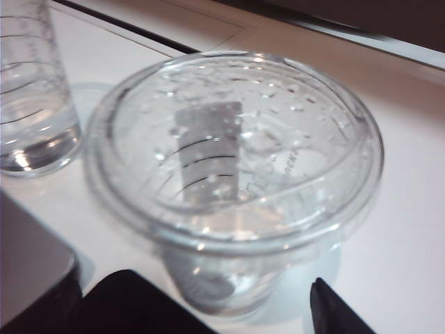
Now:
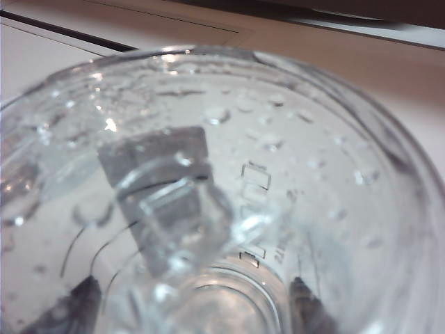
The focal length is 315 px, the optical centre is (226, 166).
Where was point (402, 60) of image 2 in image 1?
[380, 67]
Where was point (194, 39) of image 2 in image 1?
[206, 30]
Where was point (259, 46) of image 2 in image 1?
[263, 42]
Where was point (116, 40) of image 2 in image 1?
[135, 24]
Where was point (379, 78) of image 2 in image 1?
[360, 79]
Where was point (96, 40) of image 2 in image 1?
[117, 22]
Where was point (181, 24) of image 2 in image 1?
[193, 15]
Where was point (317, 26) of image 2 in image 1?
[313, 30]
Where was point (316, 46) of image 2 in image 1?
[311, 47]
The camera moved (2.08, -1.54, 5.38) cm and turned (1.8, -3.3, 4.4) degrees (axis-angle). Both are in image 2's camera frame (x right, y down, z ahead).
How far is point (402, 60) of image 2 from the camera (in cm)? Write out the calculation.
In image 1: (380, 67)
Lens distortion: small
Corrected for the turn = (380, 67) rotated by (-1.8, 3.3, -4.4) degrees = (393, 63)
Shift in x = 393 - 402 = -9 px, too small to triangulate
Depth by eye ≈ 29.0 cm
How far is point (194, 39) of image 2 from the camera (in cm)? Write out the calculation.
In image 1: (206, 30)
Lens distortion: small
Corrected for the turn = (206, 30) rotated by (-1.8, 3.3, -4.4) degrees = (214, 43)
Shift in x = 214 - 194 = 20 px
Pixels from centre = 214 - 226 = -12 px
Depth = (focal length · move right - pixels from centre · move ahead) / shift = (315 · 2.08 - (-12) · 5.38) / 20 = (655.2 - (-64.56)) / 20 = 719.76 / 20 = 36.0 cm
